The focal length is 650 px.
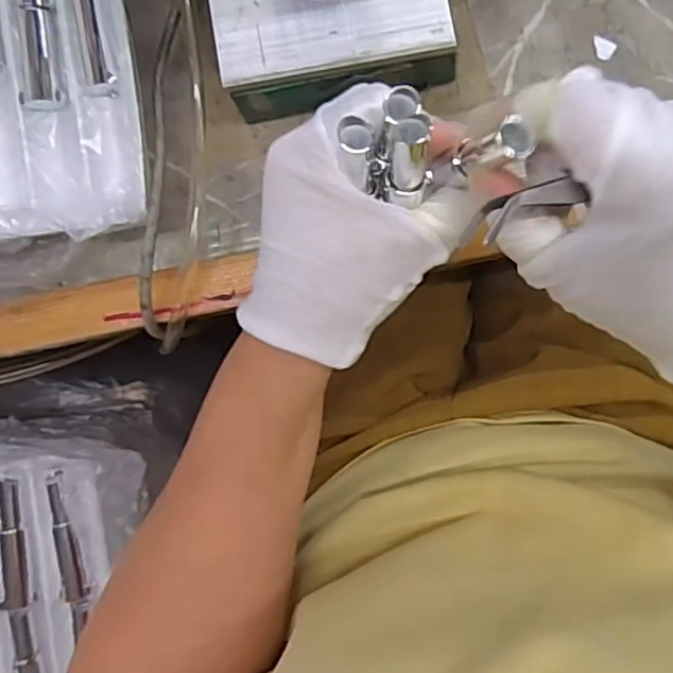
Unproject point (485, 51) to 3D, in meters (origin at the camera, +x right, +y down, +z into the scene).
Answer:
(0.087, -0.167, 0.354)

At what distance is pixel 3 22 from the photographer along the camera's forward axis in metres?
0.35

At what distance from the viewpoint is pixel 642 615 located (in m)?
0.22

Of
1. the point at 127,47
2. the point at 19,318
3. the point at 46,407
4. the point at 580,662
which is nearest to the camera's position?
the point at 580,662

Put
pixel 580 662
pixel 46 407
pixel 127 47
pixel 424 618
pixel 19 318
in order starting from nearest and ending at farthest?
pixel 580 662 → pixel 424 618 → pixel 127 47 → pixel 19 318 → pixel 46 407

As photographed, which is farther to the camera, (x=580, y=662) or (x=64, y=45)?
(x=64, y=45)

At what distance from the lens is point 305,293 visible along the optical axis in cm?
25.2

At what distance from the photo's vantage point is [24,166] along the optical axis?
1.161ft

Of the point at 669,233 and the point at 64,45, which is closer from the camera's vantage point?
the point at 669,233

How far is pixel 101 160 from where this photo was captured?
1.142 feet

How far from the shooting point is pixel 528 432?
0.38 meters

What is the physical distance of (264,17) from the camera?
0.32 metres

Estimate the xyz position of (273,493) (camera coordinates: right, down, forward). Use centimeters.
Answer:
(-2.5, 6.7, 29.9)

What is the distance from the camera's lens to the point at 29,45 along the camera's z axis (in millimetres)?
346

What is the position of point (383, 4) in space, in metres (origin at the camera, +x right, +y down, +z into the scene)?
(0.024, -0.169, 0.313)

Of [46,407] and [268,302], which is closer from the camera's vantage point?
[268,302]

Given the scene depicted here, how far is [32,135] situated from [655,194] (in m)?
0.31

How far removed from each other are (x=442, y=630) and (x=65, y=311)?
0.25m

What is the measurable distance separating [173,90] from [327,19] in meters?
0.10

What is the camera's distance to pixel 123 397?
61.3 cm

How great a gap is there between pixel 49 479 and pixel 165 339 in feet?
0.52

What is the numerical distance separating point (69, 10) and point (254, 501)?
10.35 inches

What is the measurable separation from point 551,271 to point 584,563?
13.1 cm
